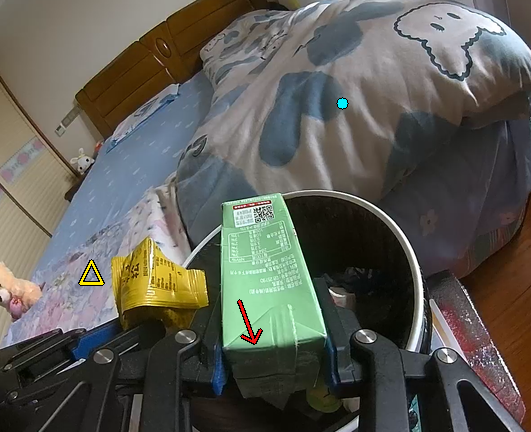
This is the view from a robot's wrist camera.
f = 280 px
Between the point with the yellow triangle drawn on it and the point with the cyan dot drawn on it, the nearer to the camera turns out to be the point with the cyan dot drawn on it.
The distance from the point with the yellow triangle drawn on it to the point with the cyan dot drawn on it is 46 cm.
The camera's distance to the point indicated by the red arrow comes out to 8 cm.
